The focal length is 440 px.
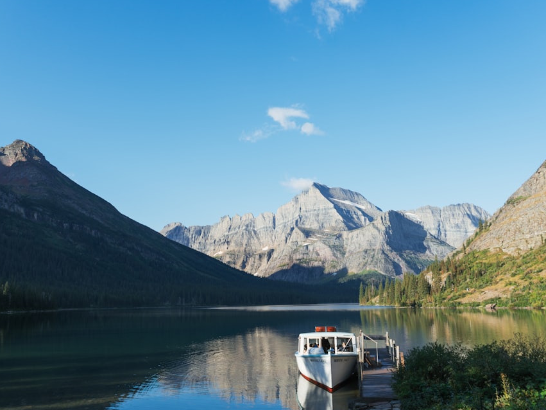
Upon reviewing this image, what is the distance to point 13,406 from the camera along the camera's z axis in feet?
135

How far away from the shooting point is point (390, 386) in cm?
4086

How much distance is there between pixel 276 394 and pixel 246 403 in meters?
5.12

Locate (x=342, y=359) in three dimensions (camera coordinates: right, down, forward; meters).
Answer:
(7.11, 15.88, 45.85)

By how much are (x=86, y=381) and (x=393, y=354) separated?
38528mm

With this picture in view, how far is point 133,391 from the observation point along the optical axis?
49511 mm

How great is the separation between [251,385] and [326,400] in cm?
1234

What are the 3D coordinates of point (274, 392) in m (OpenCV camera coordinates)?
(0.19, 20.97, 49.52)

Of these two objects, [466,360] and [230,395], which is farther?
[230,395]

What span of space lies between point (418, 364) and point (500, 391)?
9220 millimetres

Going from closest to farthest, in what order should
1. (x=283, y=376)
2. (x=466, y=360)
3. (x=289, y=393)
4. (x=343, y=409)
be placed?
(x=466, y=360)
(x=343, y=409)
(x=289, y=393)
(x=283, y=376)

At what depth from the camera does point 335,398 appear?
44.4 metres

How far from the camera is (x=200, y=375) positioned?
6002 centimetres

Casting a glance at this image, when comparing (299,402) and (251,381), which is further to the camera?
(251,381)

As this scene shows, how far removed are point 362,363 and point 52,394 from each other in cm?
3491

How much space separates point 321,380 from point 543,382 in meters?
23.6

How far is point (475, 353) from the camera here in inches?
1355

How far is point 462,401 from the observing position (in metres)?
26.0

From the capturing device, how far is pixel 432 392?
3108cm

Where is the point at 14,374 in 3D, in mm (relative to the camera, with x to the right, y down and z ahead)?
(-34203, 22344, 57574)

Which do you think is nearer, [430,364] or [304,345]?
[430,364]

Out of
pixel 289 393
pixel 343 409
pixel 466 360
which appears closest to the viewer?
pixel 466 360

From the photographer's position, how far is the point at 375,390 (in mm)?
40410
